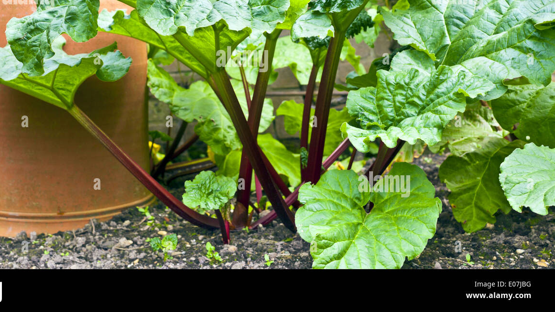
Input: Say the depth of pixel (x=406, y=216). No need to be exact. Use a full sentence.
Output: In this image, the depth of pixel (x=406, y=216) is roughly 1.4m.
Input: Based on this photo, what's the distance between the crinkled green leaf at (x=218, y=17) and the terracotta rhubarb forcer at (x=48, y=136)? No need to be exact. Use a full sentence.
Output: The vector from the crinkled green leaf at (x=218, y=17) to the terracotta rhubarb forcer at (x=48, y=136) has a length of 0.6m.
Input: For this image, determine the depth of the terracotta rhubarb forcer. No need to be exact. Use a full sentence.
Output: By my estimate, the terracotta rhubarb forcer is 1.8m from the camera.
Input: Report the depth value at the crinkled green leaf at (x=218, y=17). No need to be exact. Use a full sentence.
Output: The camera is separated from the crinkled green leaf at (x=218, y=17) by 1.4m.
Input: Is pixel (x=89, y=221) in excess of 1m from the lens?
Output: Yes.
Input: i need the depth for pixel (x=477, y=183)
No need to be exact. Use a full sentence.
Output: Pixel (x=477, y=183) is at a depth of 1.6m.
